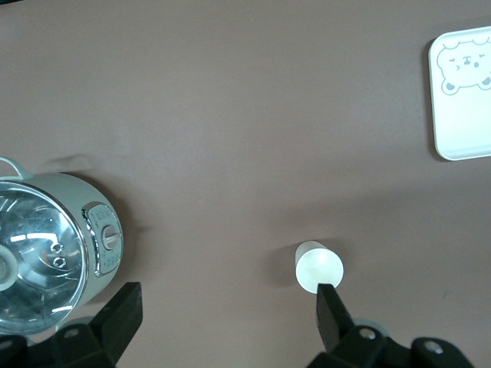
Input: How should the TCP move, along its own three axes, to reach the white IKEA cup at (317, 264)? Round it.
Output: Right by 5 inches, down by 4 inches and forward by 12 inches.
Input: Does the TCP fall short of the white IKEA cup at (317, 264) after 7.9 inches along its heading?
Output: Yes.
